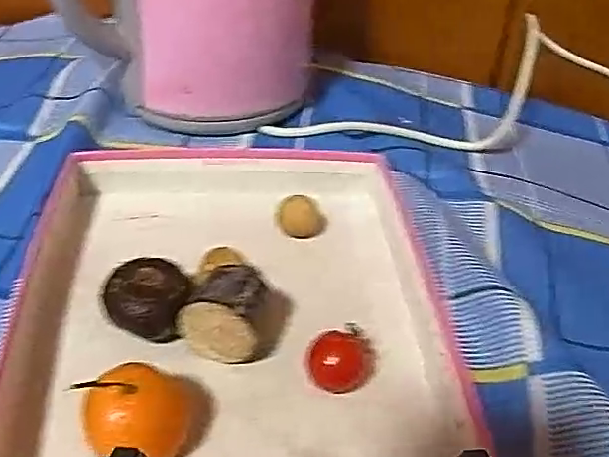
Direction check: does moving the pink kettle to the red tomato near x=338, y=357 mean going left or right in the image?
right
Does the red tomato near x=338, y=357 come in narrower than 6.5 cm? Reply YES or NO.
YES
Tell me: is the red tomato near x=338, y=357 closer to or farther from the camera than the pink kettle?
closer
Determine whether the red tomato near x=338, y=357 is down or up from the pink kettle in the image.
down
